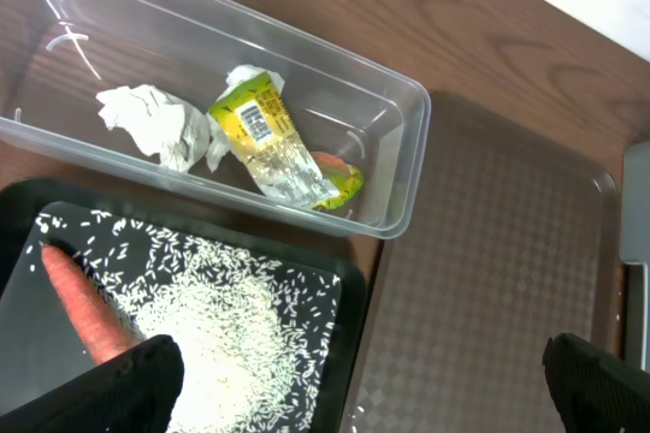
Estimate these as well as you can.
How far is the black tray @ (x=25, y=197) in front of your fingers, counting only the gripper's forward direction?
19.7 centimetres.
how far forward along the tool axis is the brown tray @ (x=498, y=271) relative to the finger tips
29.2 centimetres.
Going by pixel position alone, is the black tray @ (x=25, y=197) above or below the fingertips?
Above.
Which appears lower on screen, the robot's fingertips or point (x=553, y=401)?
Point (x=553, y=401).
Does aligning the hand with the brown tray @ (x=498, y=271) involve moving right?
Yes.
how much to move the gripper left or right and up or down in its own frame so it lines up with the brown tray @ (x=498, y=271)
Right by 15.2 centimetres, down by 17.2 centimetres.
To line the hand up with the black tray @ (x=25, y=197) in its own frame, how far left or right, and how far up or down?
Left by 25.4 centimetres, down by 4.3 centimetres.
